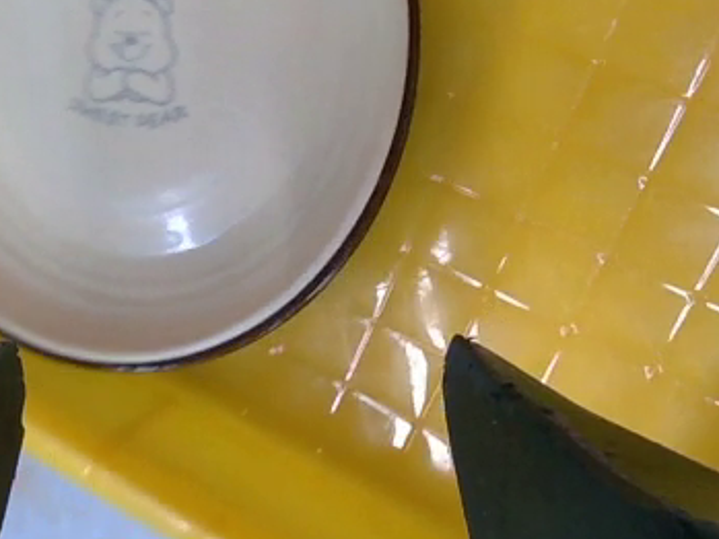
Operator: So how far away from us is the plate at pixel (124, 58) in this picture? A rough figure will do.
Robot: The plate at pixel (124, 58) appears at a camera distance of 262 mm.
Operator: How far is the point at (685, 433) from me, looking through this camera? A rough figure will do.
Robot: The image puts the point at (685, 433) at a depth of 260 mm.
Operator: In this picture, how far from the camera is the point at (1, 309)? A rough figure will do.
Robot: The camera is separated from the point at (1, 309) by 267 mm.
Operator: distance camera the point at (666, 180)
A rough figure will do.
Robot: The point at (666, 180) appears at a camera distance of 249 mm.
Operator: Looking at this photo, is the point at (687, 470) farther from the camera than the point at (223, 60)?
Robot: No.
